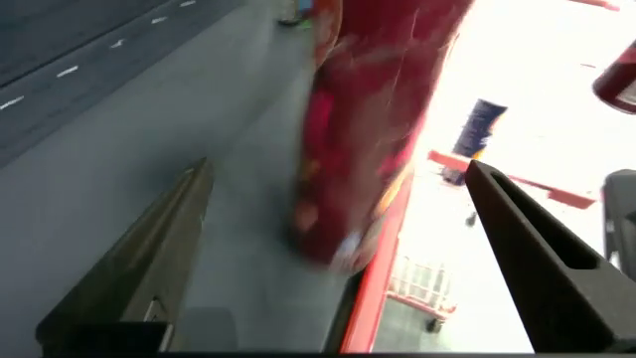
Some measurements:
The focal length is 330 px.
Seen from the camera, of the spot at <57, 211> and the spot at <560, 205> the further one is the spot at <560, 205>.
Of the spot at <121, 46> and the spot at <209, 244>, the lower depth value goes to the spot at <209, 244>.
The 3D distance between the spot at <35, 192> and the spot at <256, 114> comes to 0.19 m.
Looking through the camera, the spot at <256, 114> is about 0.32 m away.
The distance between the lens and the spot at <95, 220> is 0.23 m.
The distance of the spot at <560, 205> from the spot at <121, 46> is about 0.77 m.
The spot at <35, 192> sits 0.25 m from the camera.
